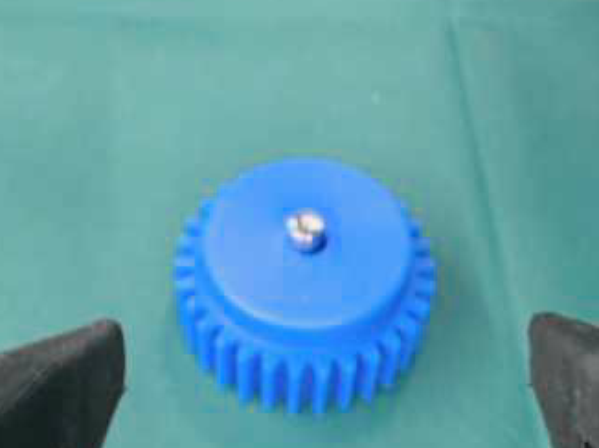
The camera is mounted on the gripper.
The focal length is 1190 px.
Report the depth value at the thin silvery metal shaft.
Around 15.5 inches

